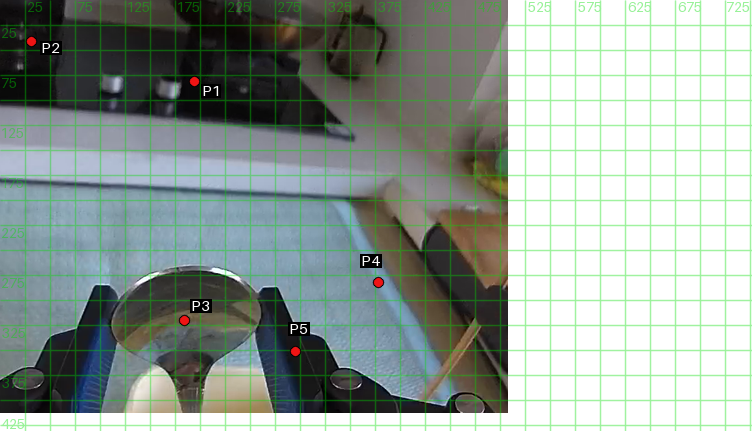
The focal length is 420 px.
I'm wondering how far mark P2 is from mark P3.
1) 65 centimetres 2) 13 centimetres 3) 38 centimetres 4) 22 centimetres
1
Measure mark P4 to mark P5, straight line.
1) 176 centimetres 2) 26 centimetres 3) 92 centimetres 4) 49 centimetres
4
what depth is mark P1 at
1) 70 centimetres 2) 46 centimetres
1
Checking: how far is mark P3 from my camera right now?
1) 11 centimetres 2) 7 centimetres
1
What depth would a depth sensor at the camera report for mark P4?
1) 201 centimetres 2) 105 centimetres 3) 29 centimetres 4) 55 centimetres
4
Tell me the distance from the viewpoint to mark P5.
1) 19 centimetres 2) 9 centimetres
2
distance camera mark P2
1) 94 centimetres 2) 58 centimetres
2
